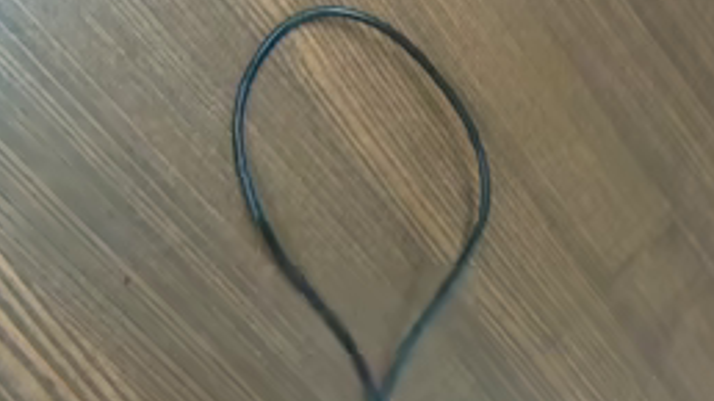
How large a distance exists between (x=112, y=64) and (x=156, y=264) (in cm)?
7.1

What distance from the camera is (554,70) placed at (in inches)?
14.90

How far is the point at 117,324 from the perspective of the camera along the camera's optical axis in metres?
0.307

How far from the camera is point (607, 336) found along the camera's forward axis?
0.389m

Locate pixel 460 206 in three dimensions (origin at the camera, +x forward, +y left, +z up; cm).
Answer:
(36.1, -4.0, -0.3)

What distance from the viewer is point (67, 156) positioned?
301 millimetres

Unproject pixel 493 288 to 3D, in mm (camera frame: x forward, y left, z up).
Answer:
(367, -55, -36)

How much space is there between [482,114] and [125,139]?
142 mm

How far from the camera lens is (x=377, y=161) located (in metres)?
0.347

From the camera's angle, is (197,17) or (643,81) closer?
(197,17)

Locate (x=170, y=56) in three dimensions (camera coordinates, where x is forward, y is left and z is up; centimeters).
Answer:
(31.5, 6.6, 5.0)

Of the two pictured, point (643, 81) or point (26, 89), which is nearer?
point (26, 89)

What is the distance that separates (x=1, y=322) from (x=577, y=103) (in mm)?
243

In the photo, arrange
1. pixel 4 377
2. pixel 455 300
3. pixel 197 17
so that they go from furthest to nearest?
pixel 455 300
pixel 197 17
pixel 4 377

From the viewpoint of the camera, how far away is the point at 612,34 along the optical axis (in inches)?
15.35

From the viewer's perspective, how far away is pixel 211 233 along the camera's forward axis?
0.321 m

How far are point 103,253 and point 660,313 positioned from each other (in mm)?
242

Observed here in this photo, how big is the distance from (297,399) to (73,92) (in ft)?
0.451

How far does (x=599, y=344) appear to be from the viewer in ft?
1.272

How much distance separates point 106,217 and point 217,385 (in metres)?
0.073

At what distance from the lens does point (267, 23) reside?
32.9cm

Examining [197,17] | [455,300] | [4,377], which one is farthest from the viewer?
[455,300]

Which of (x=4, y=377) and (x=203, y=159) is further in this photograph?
(x=203, y=159)
